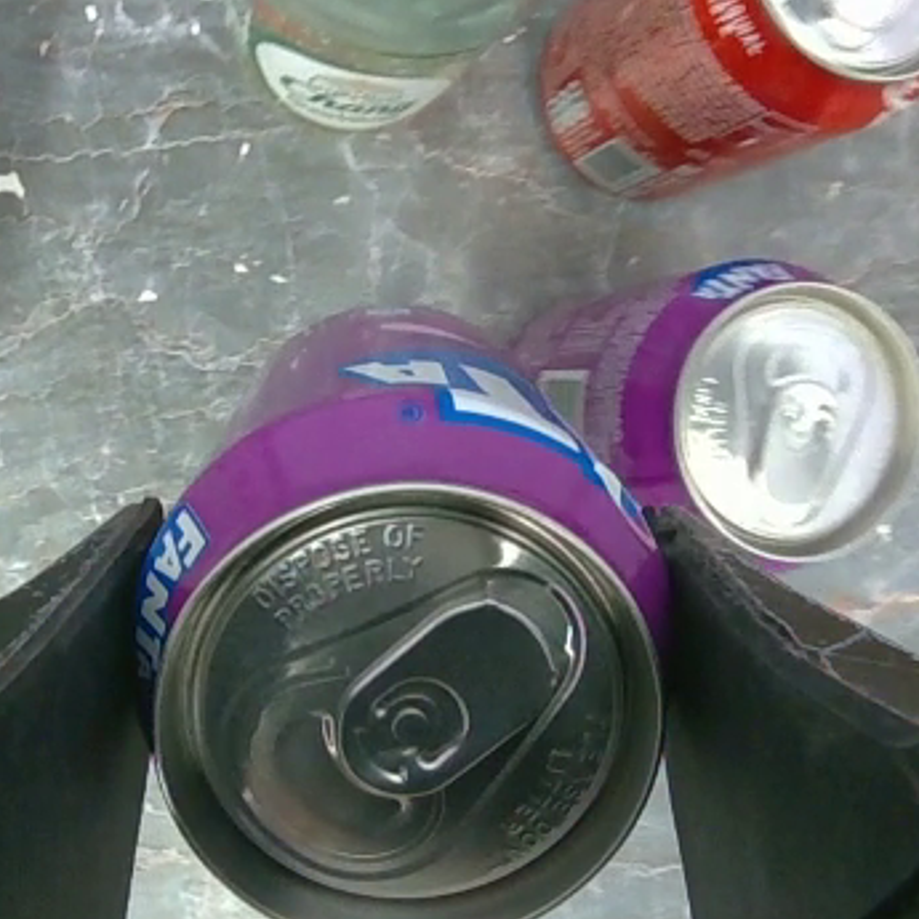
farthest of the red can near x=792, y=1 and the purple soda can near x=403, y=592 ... the red can
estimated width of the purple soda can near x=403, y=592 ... 6.2 cm
